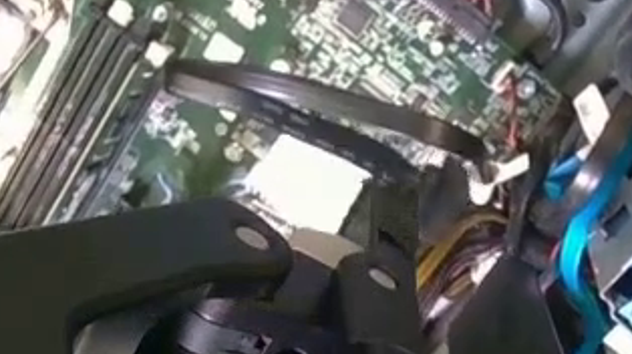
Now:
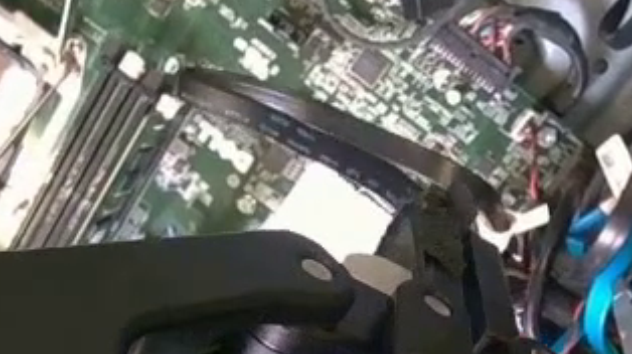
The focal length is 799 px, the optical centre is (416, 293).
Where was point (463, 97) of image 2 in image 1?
[446, 48]
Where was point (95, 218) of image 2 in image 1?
[85, 164]
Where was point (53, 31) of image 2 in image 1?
out of view
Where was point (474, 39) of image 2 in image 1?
out of view
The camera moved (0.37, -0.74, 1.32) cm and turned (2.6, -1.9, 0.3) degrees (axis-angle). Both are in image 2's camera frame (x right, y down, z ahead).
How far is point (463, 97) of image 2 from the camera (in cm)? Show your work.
In image 1: (446, 48)
Lens distortion: small
Without the rotation = (446, 48) rotated by (-2.6, 1.9, -0.3) degrees = (471, 87)
Parallax in y = 87 - 97 = -10 px
Pixels from centre = 87 - 293 = -206 px
Depth = (focal length × move down - pixels from centre × move ahead) / parallax = (799 × (-0.74) - (-206) × 1.32) / (-10) = (-591.26 - (-271.92)) / (-10) = -319.34 / (-10) = 31.9 cm
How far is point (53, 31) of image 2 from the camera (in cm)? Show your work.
In image 1: out of view, so can't triangulate
Depth ≈ 32.0 cm
